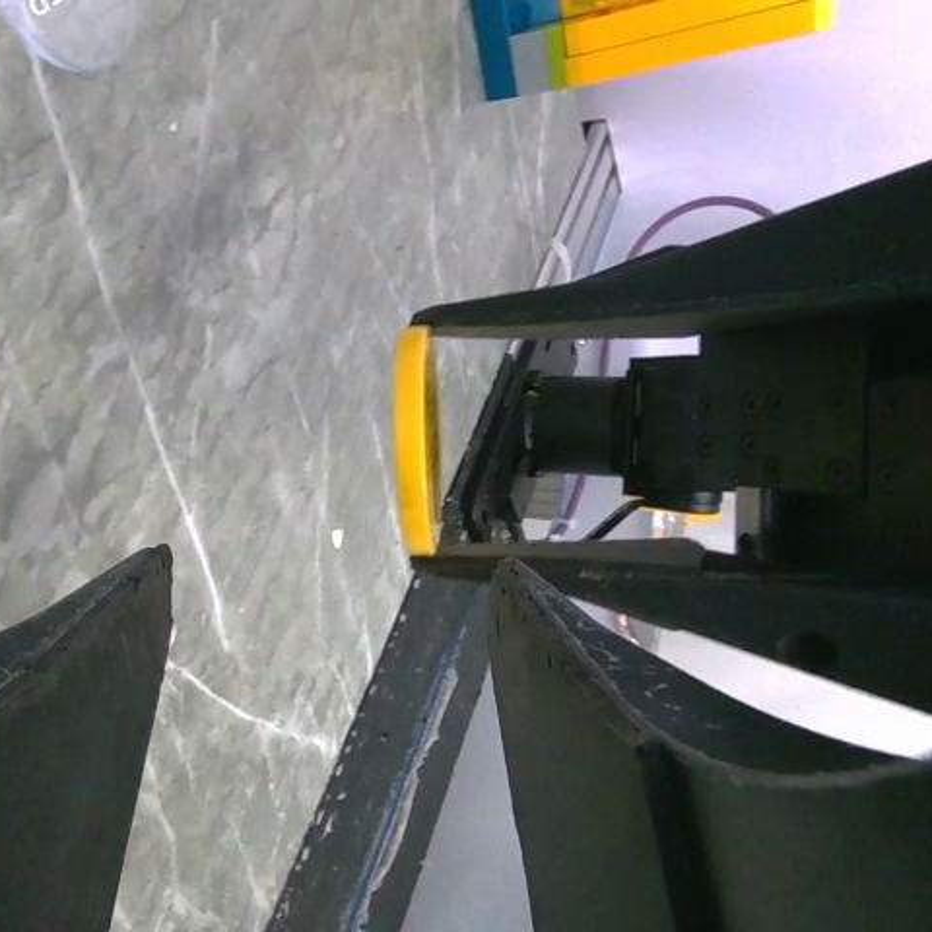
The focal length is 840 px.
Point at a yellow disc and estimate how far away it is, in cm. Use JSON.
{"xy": [414, 354], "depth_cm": 17.0}
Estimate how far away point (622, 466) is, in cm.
50.3
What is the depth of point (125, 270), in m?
0.264
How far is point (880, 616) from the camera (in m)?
0.145
